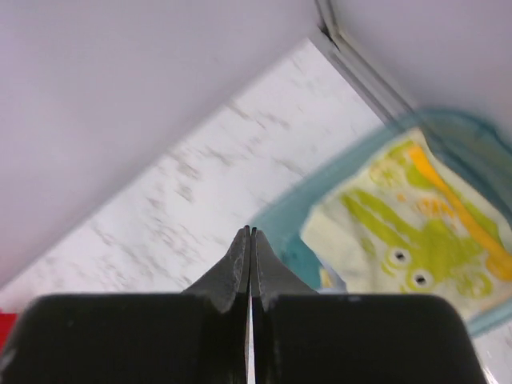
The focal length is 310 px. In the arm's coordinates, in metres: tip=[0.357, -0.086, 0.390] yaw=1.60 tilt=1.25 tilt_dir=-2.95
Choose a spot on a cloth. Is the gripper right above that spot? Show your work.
Cloth: at (404, 227)
Where the gripper would land: (349, 276)
Offset right in the picture ≈ 0.068 m
Offset up in the picture ≈ 0.062 m
Picture right, in the arm's axes = (cos(yaw), sin(yaw)) = (cos(1.60), sin(1.60)) = (-0.029, 1.000)
Picture up, in the arm's axes = (-sin(yaw), cos(yaw)) = (-1.000, -0.029)
Move = offset right · picture right + offset up · picture up = 0.068 · (-0.029, 1.000) + 0.062 · (-1.000, -0.029) = (-0.064, 0.066) m
Target = tip + move = (0.357, -0.086) + (-0.064, 0.066) = (0.293, -0.020) m
Length of the move = √((-0.064)² + 0.066²) = 0.092 m
Lined up (within 0.02 m)? 0.092 ≥ 0.02, so no
